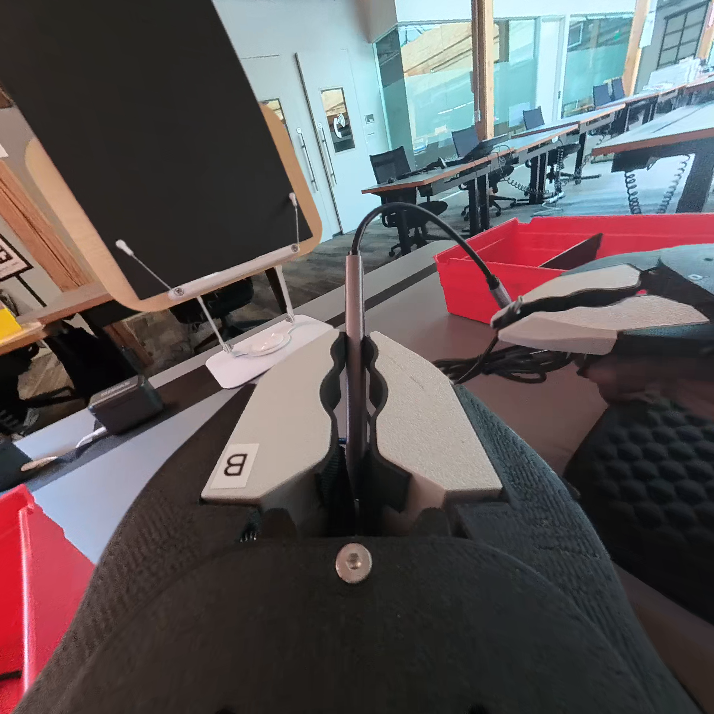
Query: From the camera's point of view, is the spot at pixel (583, 230) or the spot at pixel (444, 9) farther away?
Result: The spot at pixel (444, 9)
Query: Taking 20 cm as the threshold, is the spot at pixel (500, 346) beyond it from the camera? Write 1 for yes and 0 for no.
Result: 1
Query: Estimate the distance that separates the spot at pixel (351, 413) and the spot at pixel (429, 436).
Result: 5.5 cm
Query: From this vantage point, how far off is the spot at pixel (351, 413)?
Result: 12.8 cm
